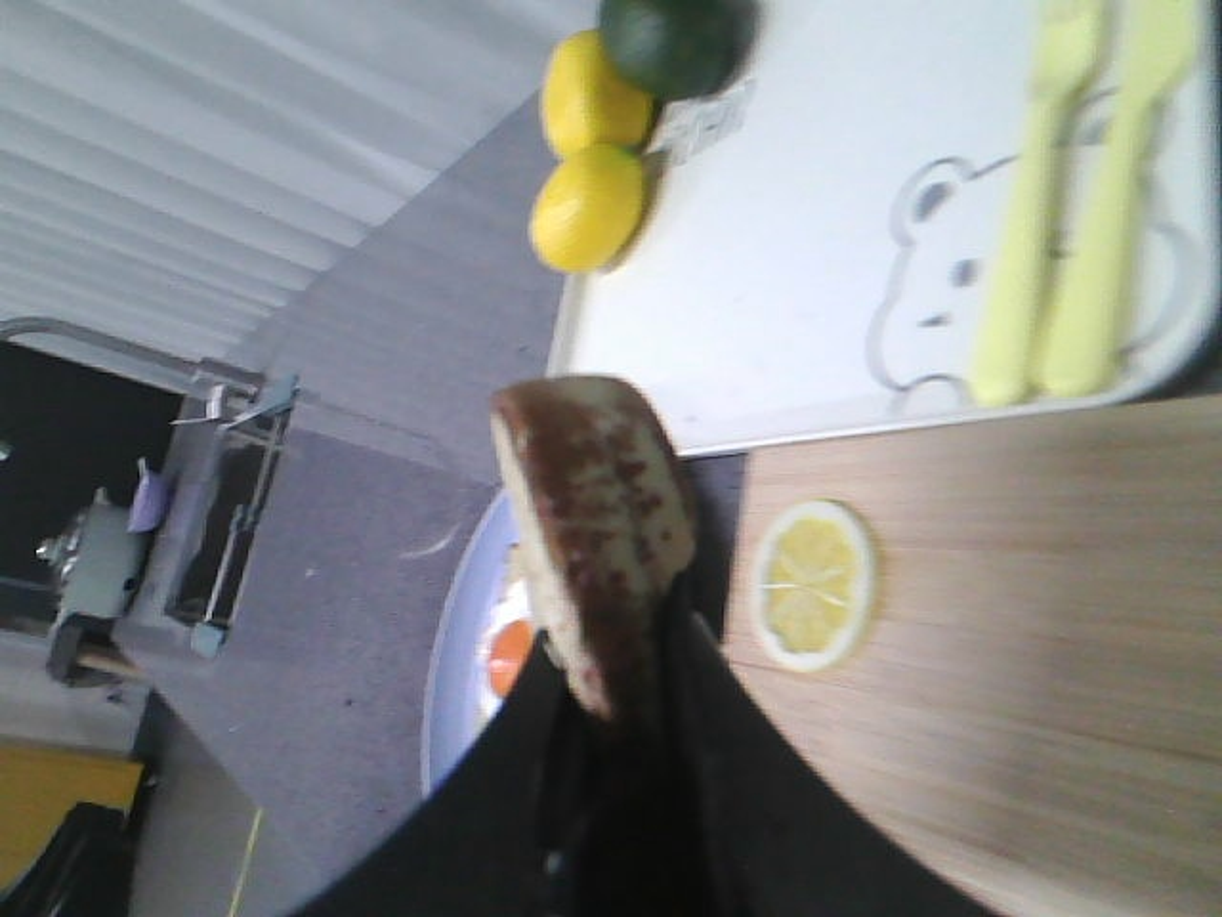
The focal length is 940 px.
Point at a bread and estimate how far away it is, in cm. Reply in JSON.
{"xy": [604, 511], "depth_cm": 10.1}
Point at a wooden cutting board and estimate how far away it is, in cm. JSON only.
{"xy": [1020, 717], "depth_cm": 24.8}
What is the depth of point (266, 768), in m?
0.804
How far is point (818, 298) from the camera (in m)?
0.391
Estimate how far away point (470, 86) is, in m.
0.775
